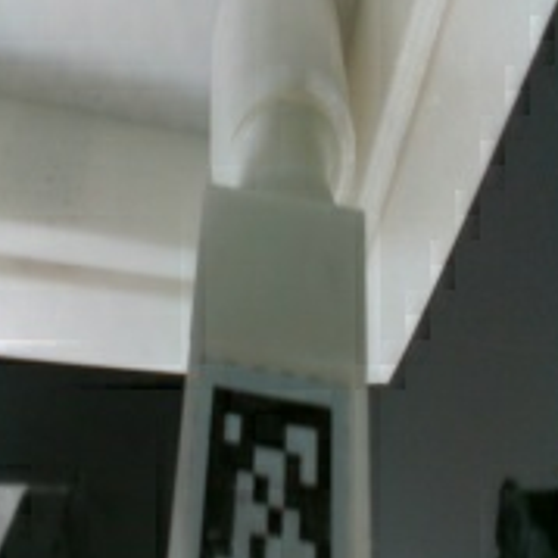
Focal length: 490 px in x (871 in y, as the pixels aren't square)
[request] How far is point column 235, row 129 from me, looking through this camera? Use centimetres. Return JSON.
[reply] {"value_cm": 10.7}
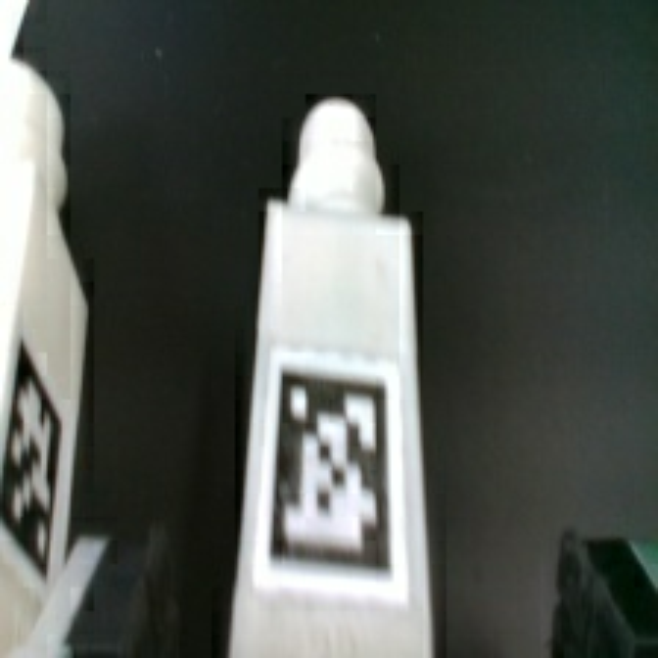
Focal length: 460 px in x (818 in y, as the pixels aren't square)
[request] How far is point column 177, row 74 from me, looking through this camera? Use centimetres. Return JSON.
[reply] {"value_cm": 15.3}
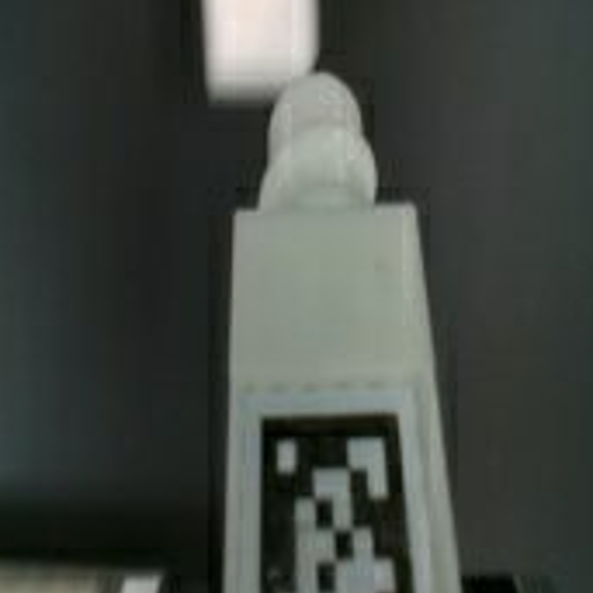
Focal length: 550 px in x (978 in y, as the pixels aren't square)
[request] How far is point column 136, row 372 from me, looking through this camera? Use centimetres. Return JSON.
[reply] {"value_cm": 18.7}
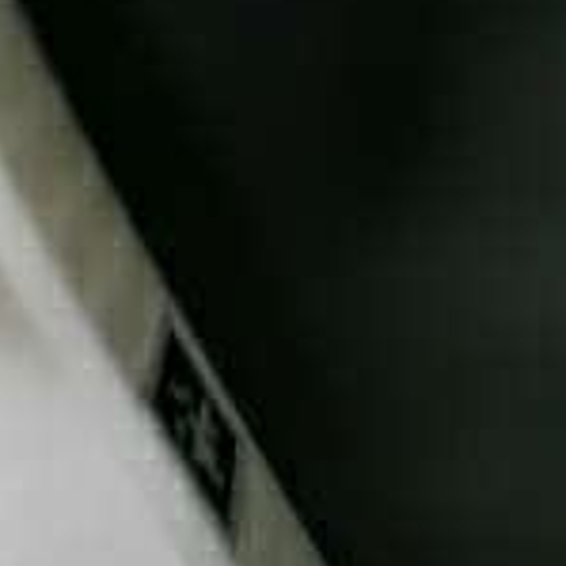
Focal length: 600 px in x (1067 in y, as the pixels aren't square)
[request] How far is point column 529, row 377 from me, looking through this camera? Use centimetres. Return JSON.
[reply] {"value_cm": 13.4}
